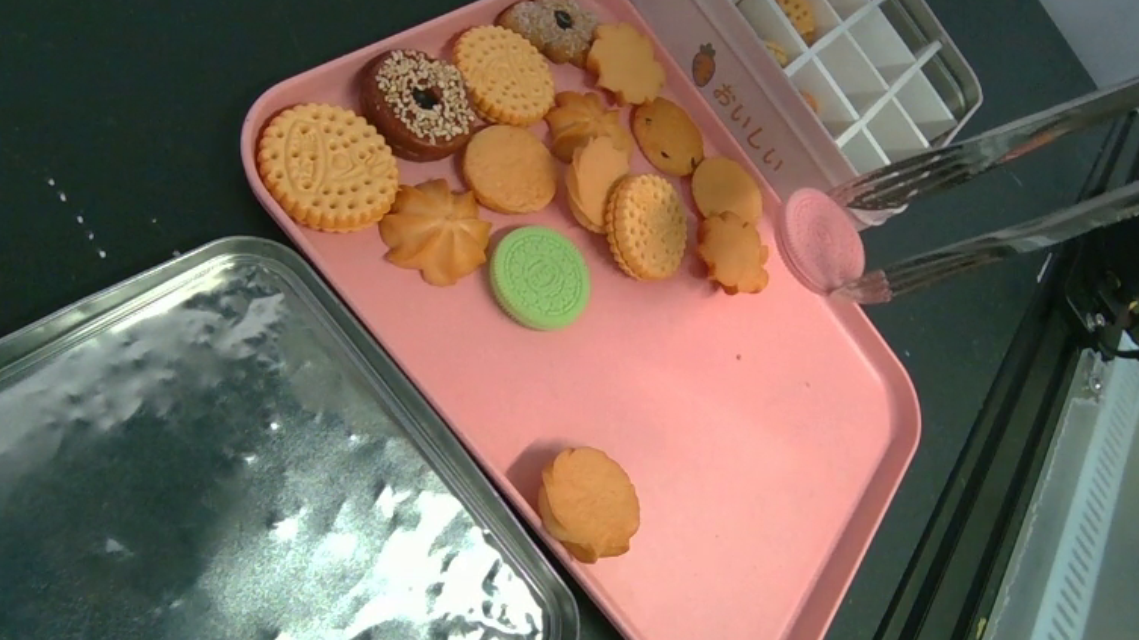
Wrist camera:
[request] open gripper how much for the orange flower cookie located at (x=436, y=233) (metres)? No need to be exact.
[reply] About 0.04 metres.
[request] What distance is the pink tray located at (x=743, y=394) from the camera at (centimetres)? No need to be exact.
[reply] About 31 centimetres.
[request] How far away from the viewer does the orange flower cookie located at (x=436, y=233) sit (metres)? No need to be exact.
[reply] About 0.24 metres.
